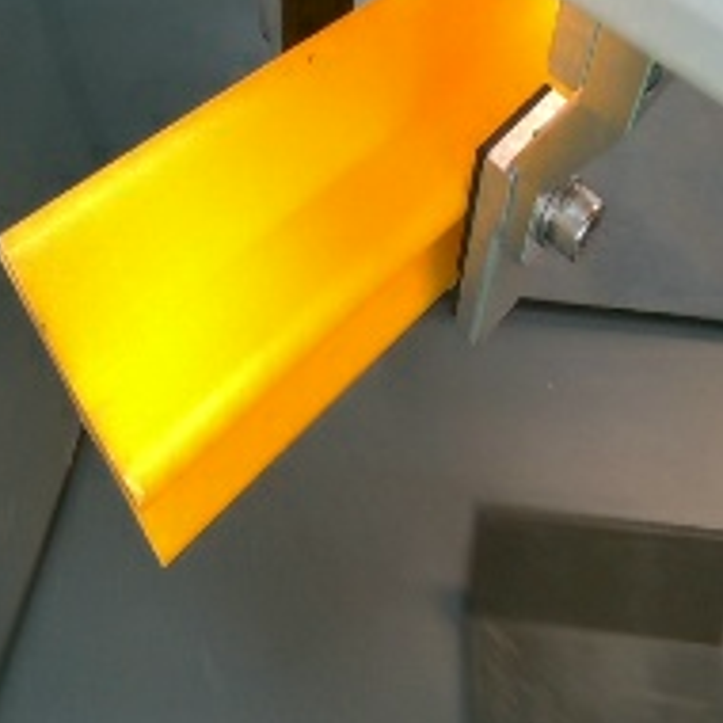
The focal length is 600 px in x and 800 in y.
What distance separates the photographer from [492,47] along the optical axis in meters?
0.146

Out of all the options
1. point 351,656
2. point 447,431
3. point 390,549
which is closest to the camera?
point 351,656

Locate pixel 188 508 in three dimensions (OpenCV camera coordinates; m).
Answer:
(-0.032, 0.021, 0.112)

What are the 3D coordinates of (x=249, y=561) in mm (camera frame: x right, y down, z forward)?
(-55, 73, 293)

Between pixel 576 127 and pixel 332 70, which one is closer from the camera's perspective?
pixel 576 127

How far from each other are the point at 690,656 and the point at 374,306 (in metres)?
0.236

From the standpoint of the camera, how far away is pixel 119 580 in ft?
0.939

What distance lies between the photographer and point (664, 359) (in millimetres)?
358

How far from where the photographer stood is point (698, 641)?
276 millimetres

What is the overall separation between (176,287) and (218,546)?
0.204m

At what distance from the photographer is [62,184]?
337 millimetres

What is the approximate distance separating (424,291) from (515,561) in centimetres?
16.6

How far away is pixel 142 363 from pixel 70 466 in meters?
0.236

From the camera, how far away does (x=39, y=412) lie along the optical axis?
0.979ft

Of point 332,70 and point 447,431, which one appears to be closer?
point 332,70

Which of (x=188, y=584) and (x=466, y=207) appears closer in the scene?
(x=466, y=207)

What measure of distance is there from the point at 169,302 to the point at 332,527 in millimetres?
207

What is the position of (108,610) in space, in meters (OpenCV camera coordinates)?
(-0.119, 0.088, 0.280)

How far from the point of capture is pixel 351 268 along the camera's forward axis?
11.8cm

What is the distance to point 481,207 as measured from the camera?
0.389 feet

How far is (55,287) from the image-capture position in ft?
0.348

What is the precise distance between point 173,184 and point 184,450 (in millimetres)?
41

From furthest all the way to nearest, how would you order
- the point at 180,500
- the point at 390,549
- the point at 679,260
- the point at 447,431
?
the point at 679,260
the point at 447,431
the point at 390,549
the point at 180,500
